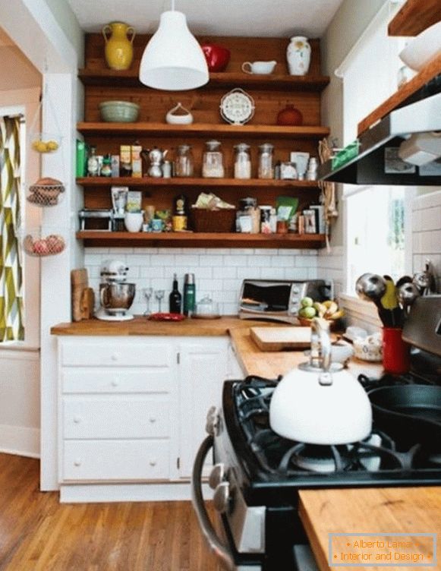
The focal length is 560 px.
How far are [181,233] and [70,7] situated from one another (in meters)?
1.42

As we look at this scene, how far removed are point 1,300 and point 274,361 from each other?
2.45 metres

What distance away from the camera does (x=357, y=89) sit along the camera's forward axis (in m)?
2.94

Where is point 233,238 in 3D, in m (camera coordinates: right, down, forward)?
(0.08, -0.29, 3.38)

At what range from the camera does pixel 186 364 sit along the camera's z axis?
3.01 metres

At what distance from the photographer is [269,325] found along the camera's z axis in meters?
3.12

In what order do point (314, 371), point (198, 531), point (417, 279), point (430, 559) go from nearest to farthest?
point (430, 559) < point (314, 371) < point (417, 279) < point (198, 531)

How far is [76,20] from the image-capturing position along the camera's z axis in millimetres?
3316

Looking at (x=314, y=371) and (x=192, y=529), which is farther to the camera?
(x=192, y=529)

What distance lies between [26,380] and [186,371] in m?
1.32

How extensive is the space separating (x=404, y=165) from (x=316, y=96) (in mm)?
2069

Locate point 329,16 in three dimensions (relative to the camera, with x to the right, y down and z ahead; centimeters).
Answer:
(64, -159, 328)

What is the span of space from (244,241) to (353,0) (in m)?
1.50

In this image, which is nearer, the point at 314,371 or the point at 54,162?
the point at 314,371

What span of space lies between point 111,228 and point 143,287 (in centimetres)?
45

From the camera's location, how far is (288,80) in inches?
135

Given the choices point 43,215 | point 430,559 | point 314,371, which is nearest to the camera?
point 430,559

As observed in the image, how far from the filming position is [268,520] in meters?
0.86

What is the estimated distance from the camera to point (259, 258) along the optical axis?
371 cm

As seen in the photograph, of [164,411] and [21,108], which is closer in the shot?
[164,411]

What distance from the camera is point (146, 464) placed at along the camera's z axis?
3004 millimetres

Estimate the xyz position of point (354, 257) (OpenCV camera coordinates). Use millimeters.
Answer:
(742, -153, 3076)

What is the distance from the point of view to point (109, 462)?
2.99m
